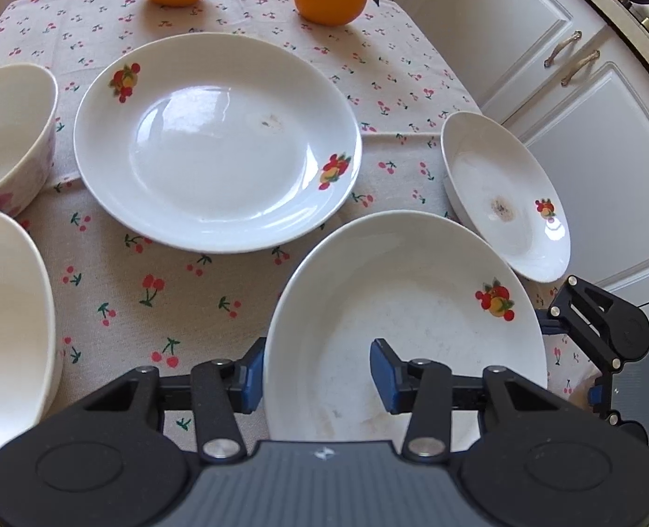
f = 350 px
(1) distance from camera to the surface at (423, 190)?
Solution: Judging by eye, the surface at (423, 190) is 0.279 metres from the camera.
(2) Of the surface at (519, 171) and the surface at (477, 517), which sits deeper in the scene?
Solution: Comparing how far the surface at (519, 171) and the surface at (477, 517) are from the camera, the farther is the surface at (519, 171).
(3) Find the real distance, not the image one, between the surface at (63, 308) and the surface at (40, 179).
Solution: distance from the surface at (63, 308) to the surface at (40, 179) is roughly 0.073 metres
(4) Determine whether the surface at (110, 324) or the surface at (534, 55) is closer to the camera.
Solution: Comparing the surface at (110, 324) with the surface at (534, 55), the nearer to the camera is the surface at (110, 324).
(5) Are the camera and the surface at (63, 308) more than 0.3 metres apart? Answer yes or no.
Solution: no
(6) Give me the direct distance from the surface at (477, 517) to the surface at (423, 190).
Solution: As the crow flies, the surface at (477, 517) to the surface at (423, 190) is 0.265 metres.
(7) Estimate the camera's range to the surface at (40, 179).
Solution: The surface at (40, 179) appears at a camera distance of 0.142 metres.
